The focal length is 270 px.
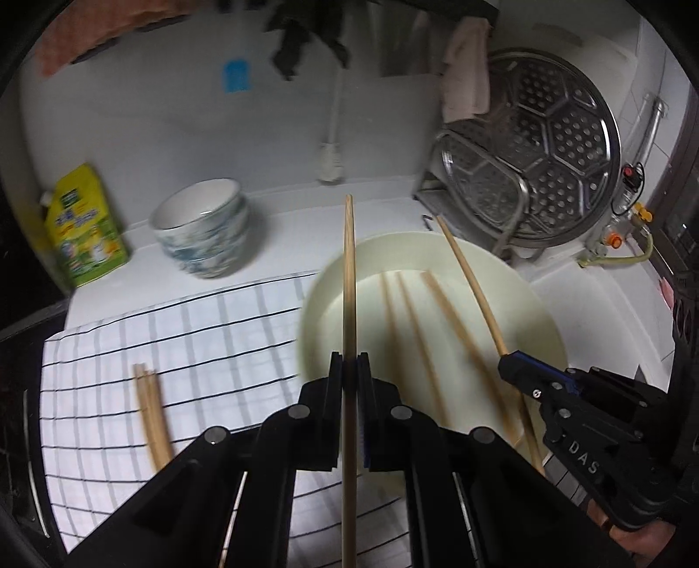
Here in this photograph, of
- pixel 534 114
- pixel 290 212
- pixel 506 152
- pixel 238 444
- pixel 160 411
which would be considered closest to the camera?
pixel 238 444

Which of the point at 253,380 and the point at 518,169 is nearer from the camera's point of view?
the point at 253,380

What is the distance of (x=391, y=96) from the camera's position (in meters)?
0.327

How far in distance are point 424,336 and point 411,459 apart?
0.754ft

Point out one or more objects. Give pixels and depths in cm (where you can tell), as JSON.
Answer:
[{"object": "cream plate", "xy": [542, 323], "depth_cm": 25.8}, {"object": "yellow-green pouch", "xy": [85, 227]}, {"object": "metal steamer rack", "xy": [546, 144], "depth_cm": 24.0}, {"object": "checked cloth", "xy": [210, 332], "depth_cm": 26.7}, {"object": "single chopstick", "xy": [350, 271], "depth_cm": 15.5}]

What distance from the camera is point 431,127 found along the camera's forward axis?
1.309 ft

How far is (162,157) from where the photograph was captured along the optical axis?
10.41 inches

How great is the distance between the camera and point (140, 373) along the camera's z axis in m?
0.220

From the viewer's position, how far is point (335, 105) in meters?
0.309

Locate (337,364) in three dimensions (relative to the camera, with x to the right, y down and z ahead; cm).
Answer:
(-0.5, 3.1, 11.4)

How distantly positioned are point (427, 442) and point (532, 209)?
363mm

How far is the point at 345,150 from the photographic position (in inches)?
15.11

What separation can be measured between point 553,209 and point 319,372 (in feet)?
1.147

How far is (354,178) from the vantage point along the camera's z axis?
0.435 metres

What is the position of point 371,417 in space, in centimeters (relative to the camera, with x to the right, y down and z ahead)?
(0.7, 3.8, 7.4)

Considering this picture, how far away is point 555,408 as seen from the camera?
0.095 meters

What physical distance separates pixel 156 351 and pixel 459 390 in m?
0.332

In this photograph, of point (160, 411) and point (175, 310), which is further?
point (175, 310)
